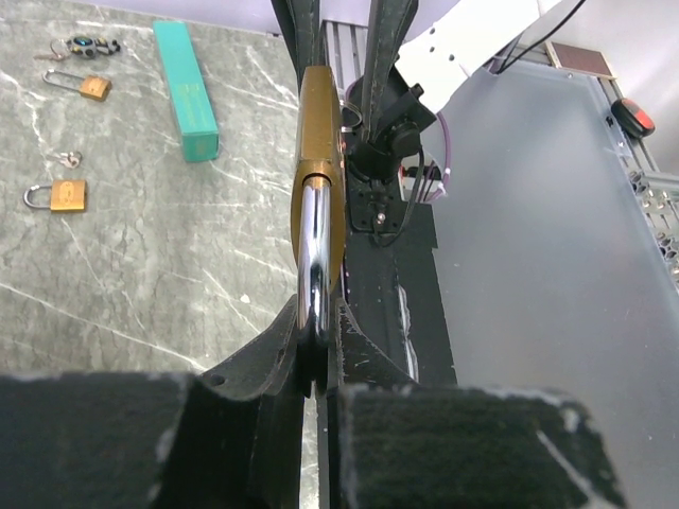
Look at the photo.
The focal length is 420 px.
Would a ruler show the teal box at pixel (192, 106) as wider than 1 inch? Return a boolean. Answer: true
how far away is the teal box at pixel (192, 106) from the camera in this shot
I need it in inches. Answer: roughly 18.6 inches
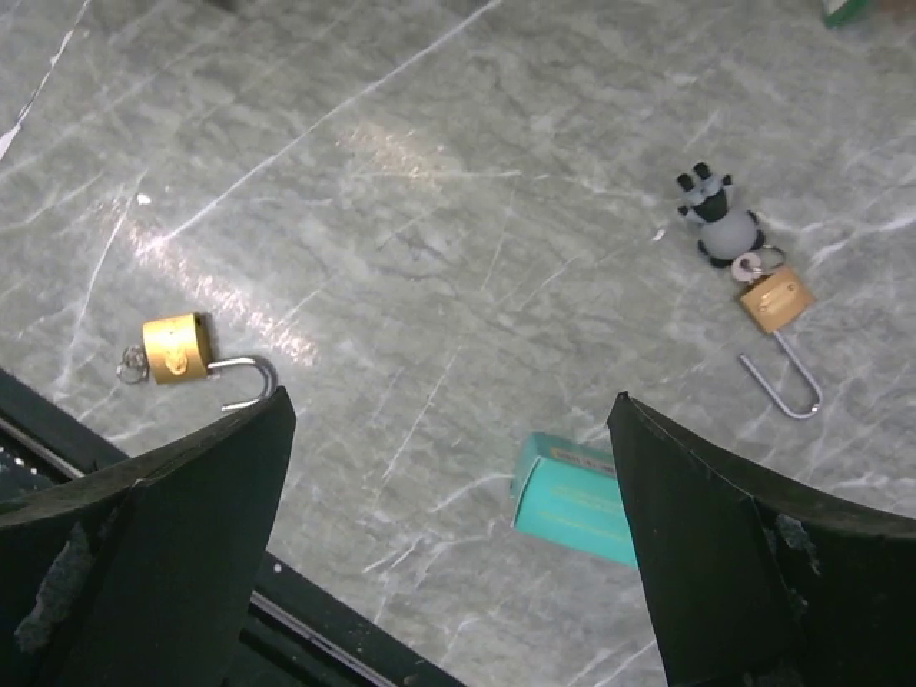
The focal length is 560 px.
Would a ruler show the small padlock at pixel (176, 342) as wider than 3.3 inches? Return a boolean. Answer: false
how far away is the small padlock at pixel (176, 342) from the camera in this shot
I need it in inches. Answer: roughly 12.3 inches
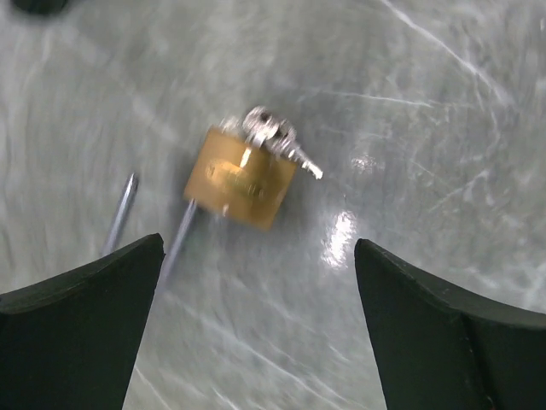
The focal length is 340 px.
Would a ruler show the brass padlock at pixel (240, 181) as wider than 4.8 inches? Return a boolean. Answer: false
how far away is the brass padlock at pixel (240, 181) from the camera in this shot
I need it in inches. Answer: roughly 7.8 inches
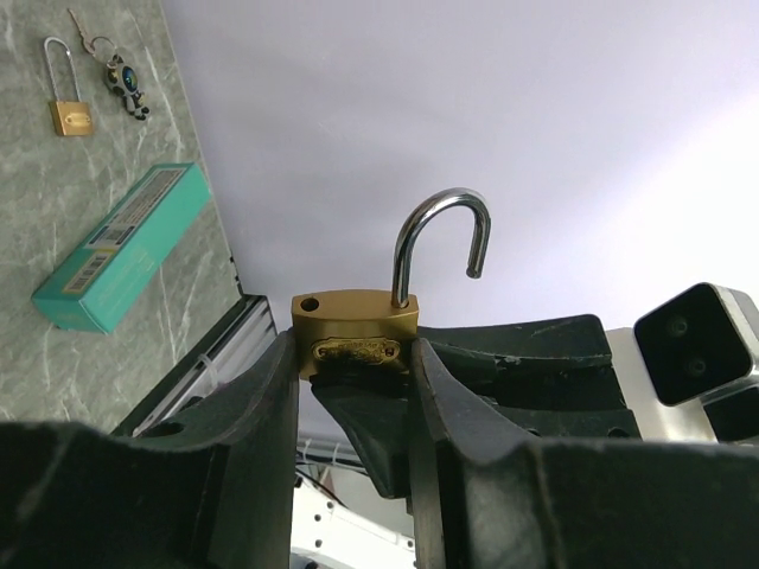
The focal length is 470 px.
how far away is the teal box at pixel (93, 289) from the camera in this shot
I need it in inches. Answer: roughly 13.7 inches
